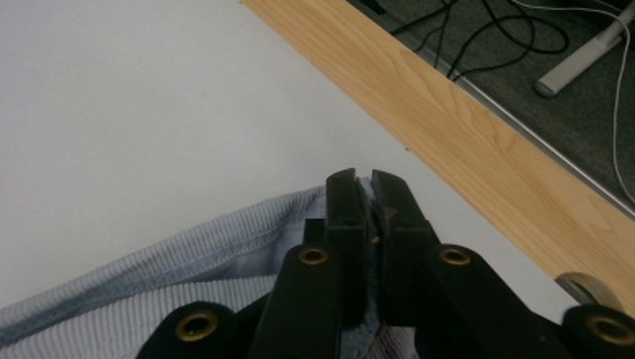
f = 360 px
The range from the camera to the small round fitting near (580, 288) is 22.6 cm.
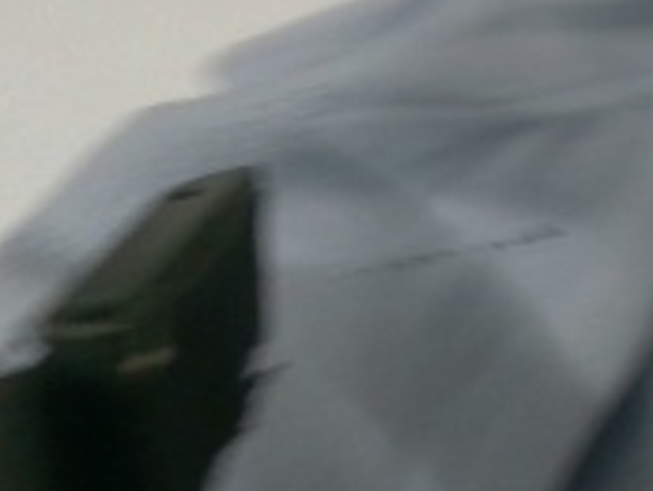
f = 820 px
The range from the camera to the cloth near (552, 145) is 15.9 cm.
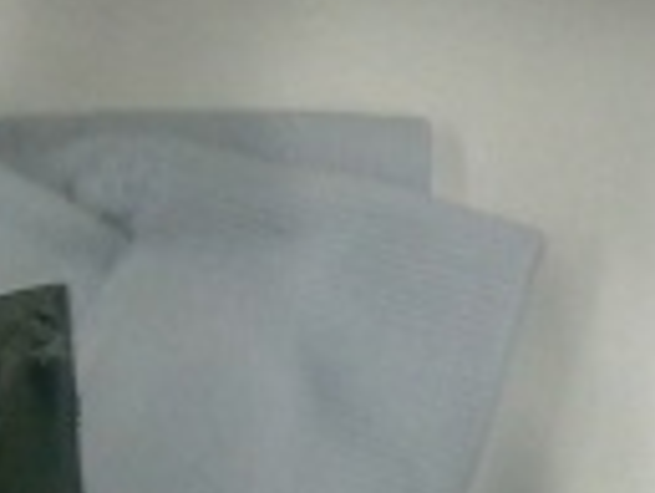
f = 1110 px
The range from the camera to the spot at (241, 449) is 16.3 cm.
